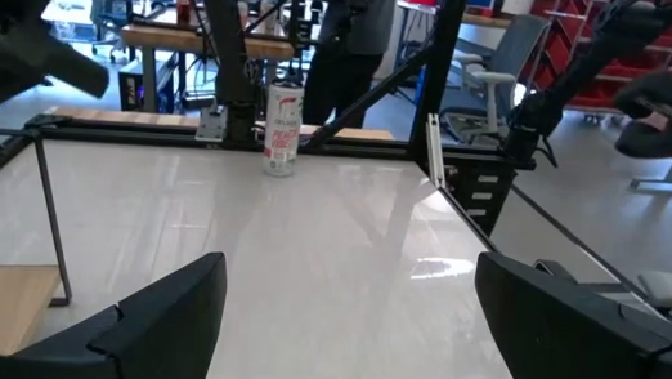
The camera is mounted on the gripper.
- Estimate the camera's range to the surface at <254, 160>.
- about 80cm
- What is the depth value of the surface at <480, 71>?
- about 359cm
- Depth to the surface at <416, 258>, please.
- about 59cm
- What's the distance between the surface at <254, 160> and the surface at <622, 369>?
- about 76cm
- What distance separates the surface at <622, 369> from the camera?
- about 6cm
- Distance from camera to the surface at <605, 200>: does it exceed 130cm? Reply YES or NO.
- YES
